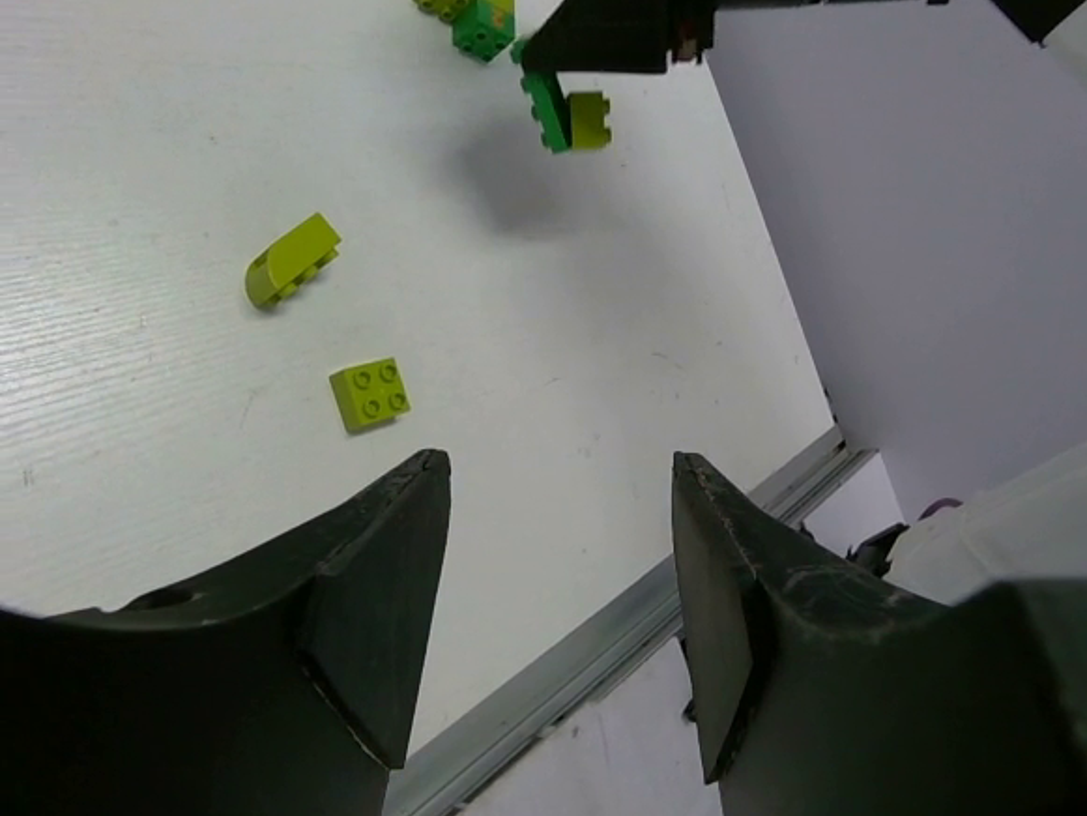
### Sanity check: how long is the yellow-green lego near 292,261 really?
About 5.4 cm.

### open gripper how much for the yellow-green lego near 292,261?
About 2.3 cm.

### The green lego near 367,392 width?
About 3.5 cm.

### What distance is there between the yellow-green lego near 292,261 and the green lego near 367,392?
About 7.7 cm.

### Where along the depth axis is the yellow-green lego near 292,261, counting from the camera?
About 36.6 cm.

### depth from camera for the green lego near 367,392
About 39.3 cm.

